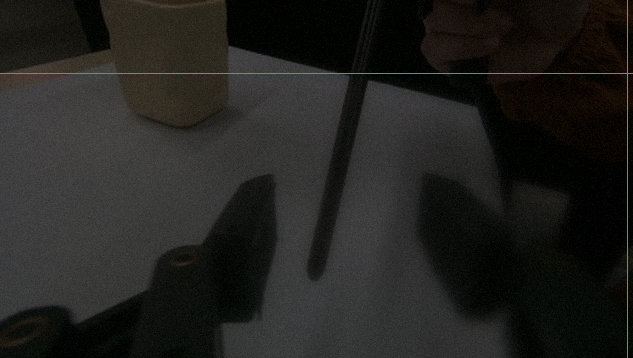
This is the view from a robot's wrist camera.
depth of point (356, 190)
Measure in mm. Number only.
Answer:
273
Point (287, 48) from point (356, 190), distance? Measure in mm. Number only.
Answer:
639
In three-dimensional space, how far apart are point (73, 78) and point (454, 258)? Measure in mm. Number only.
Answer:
452
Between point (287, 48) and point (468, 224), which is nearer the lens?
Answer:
point (468, 224)
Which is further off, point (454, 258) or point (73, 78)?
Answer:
point (73, 78)
